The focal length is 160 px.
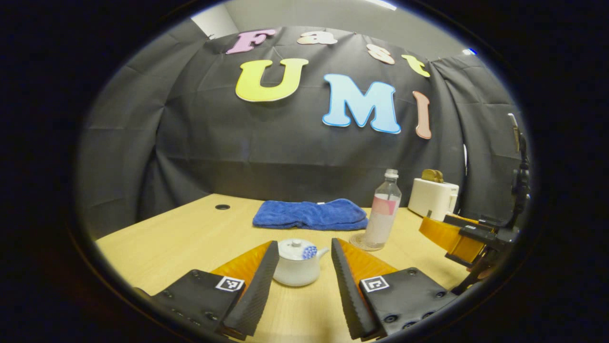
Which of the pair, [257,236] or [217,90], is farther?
[217,90]

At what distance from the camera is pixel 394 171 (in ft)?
0.963

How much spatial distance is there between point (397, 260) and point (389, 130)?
60.9cm

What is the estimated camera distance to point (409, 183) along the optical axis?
0.610 meters

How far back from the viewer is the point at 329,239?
0.356 metres

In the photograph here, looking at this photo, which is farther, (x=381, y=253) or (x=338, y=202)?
(x=338, y=202)

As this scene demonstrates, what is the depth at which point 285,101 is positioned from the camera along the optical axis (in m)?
0.609

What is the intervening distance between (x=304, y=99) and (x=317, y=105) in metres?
0.065

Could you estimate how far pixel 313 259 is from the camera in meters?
0.193

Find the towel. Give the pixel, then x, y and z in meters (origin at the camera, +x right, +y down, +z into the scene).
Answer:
(309,214), at (0.016, 0.147, 0.449)

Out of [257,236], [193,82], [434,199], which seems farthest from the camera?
[193,82]

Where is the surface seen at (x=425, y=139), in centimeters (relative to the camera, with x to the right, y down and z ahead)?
(63.3, -19.2, 59.7)

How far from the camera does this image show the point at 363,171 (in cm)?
64.3

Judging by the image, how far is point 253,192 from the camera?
0.644 m

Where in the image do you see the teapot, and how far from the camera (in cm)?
(296, 270), 17.6 cm

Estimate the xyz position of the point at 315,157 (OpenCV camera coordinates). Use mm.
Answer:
(44, -68, 628)

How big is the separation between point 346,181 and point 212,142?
0.629 m

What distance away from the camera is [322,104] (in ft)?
2.043

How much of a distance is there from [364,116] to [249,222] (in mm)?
667
